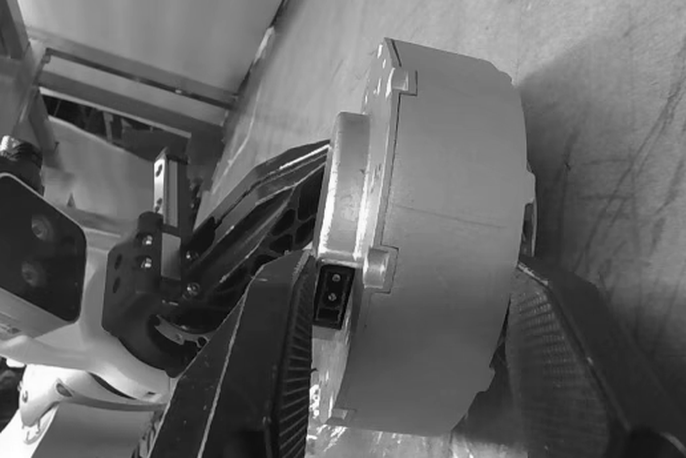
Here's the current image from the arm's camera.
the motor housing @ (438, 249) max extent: 0.086 metres.
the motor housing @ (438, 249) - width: 0.038 metres.
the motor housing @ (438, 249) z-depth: 0.093 metres.
